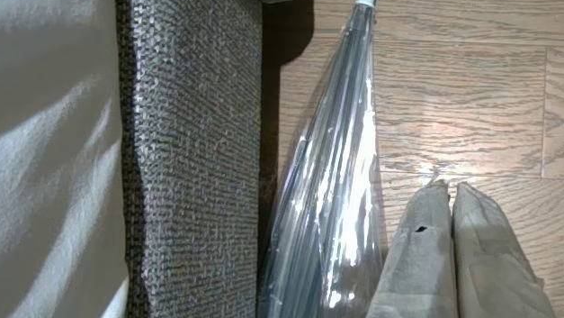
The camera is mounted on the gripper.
Prompt: which one is more distant point [152, 253] or the umbrella near [322, 243]
Response: umbrella near [322, 243]

Prompt: which one is more distant point [371, 4] or point [235, 307]
Response: point [371, 4]

Prompt: How far does point [343, 214] lie from the point of view of this shot in millimeters? A rough figure will do.
Response: 525

Prompt: Tell me how far into the scene point [326, 196] sits, measured from the camera. I need it in millimeters. A rough figure will do.
Response: 536

Prompt: Next, the distance between the umbrella near [322, 243] and point [326, 196]. I need it in millimeters. A rough figure will do.
Response: 44

Prompt: Could you estimate how far point [433, 133] is from the camera in millimeters? A rough figure will do.
Response: 576

